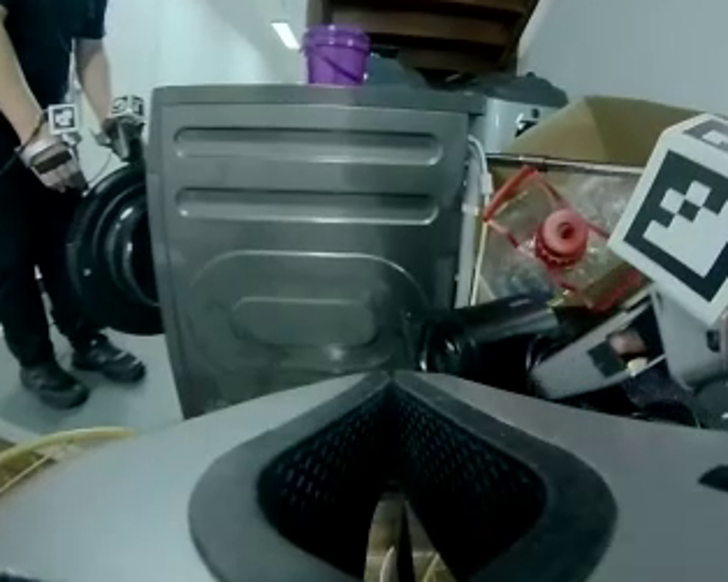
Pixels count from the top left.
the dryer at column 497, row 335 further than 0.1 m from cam Yes
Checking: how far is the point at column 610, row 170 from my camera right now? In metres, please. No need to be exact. 0.60 m from the camera.
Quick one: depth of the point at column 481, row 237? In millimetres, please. Maybe 547 mm.
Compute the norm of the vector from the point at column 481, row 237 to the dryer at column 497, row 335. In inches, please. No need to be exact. Straight line: 12 in.
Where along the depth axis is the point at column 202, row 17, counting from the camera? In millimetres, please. Estimated at 2457 mm.
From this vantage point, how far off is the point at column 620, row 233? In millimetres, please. The depth is 144 mm.
